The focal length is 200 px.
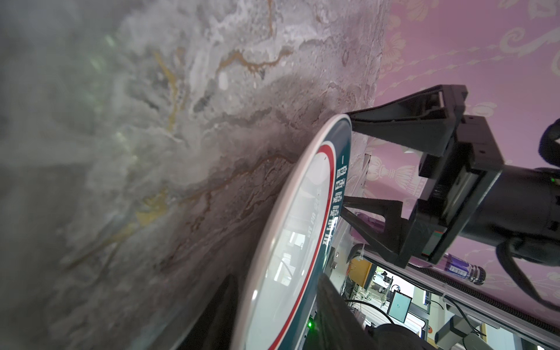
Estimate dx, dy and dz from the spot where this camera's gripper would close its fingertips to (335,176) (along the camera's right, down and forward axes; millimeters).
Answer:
(53, -47, 86)

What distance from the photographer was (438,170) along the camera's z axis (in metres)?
0.148

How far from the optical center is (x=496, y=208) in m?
0.126

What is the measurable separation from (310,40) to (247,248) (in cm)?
11.0

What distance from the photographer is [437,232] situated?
0.480 feet

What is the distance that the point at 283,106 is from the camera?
101mm

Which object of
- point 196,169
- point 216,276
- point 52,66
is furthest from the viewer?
point 216,276

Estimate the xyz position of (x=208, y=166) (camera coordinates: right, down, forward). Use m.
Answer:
(-0.025, -0.002, 0.071)

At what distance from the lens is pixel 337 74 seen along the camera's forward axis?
147 mm

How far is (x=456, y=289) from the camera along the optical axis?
1.526ft

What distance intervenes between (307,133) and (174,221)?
0.308ft

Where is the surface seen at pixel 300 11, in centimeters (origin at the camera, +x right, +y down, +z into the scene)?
(1.1, -7.0, 9.2)

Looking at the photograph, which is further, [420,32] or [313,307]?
[420,32]

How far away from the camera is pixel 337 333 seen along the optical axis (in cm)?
6.2

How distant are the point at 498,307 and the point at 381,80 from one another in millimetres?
538

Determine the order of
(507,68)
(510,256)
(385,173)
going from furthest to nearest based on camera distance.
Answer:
(385,173) → (507,68) → (510,256)

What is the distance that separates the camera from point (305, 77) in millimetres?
110

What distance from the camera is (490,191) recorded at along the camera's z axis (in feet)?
0.421

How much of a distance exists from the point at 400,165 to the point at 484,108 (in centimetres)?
14.6

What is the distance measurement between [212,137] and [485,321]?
70.9cm

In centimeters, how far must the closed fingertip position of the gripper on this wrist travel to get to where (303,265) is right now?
8.7

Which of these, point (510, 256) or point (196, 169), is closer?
point (196, 169)

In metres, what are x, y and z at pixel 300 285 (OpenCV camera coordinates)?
(0.019, 0.089, 0.166)

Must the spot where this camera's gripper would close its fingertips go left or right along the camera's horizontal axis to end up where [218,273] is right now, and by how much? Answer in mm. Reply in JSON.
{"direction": "left", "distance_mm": 27}

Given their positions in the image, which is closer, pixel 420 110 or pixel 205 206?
pixel 205 206

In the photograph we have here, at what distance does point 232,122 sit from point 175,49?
0.028 m

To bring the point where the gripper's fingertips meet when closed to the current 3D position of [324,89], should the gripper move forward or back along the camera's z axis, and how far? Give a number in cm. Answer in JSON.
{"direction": "forward", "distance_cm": 4.3}
